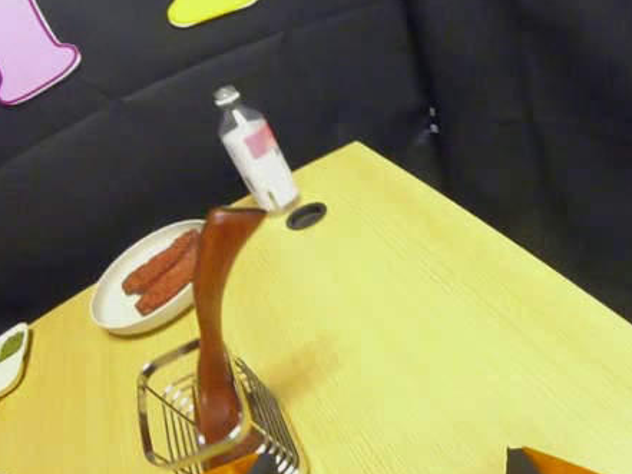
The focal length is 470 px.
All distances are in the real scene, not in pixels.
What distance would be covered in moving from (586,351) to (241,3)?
30.08 inches

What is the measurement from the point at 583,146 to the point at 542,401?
562 millimetres

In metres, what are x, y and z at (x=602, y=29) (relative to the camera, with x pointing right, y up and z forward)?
(0.388, 0.347, 0.497)

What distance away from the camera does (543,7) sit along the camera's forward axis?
0.56m

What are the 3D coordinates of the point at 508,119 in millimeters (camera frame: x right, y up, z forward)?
(345, 252, 769)

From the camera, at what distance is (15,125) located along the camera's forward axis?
1.999 ft

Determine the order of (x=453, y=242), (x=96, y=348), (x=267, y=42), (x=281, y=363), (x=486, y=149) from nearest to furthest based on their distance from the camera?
(x=281, y=363) < (x=453, y=242) < (x=96, y=348) < (x=267, y=42) < (x=486, y=149)

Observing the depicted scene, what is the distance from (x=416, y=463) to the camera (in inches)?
10.46

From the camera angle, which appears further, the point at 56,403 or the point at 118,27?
the point at 118,27

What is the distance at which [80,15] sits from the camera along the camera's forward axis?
0.58 m

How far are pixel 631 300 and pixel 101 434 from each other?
87.0 cm

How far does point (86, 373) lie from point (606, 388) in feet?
1.77

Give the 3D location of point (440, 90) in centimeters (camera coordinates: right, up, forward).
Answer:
(24.8, 34.8, 88.5)

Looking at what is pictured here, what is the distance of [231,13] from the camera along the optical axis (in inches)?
27.37

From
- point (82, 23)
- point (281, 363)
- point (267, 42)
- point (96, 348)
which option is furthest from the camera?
point (267, 42)

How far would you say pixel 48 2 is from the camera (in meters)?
0.54

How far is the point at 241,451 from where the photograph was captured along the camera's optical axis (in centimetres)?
24.6

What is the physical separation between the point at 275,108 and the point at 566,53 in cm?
50.7

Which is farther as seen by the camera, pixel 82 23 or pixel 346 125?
pixel 346 125

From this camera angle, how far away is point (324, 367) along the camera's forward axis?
36.9cm

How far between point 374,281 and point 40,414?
1.481 ft

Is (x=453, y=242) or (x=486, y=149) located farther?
(x=486, y=149)

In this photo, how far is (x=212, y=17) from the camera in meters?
0.69
